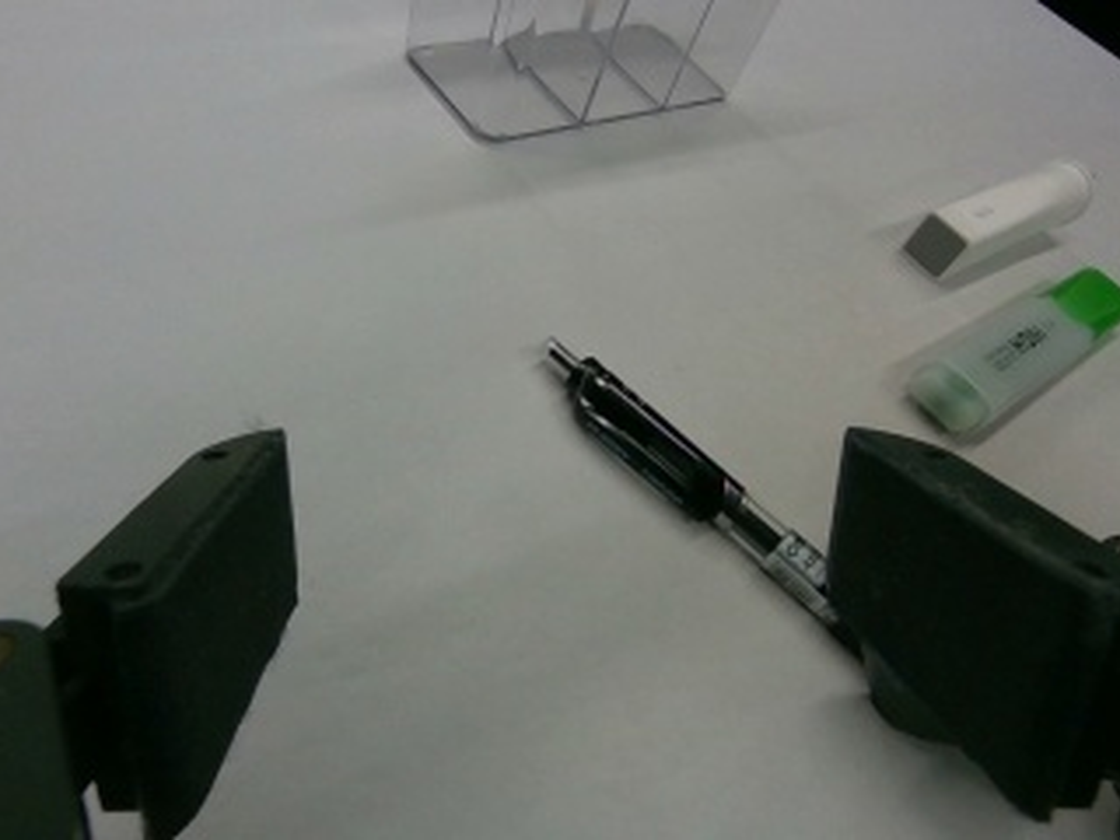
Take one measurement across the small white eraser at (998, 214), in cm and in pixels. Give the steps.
Real span ≈ 2.0 cm
Edge pixels: (988, 190), (1010, 241)
Span in the image = √((1010 - 988)² + (241 - 190)²) = 56 px
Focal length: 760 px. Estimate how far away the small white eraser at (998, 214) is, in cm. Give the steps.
Distance from the camera = focal length × real span / span in the image = 760 × 2.0 / 56 = 27.1 cm
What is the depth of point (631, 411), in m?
0.193
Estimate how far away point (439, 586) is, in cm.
15.9
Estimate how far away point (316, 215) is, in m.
0.217
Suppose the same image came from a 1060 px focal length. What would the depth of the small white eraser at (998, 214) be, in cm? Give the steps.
Distance from the camera = focal length × real span / span in the image = 1060 × 2.0 / 56 = 37.9 cm
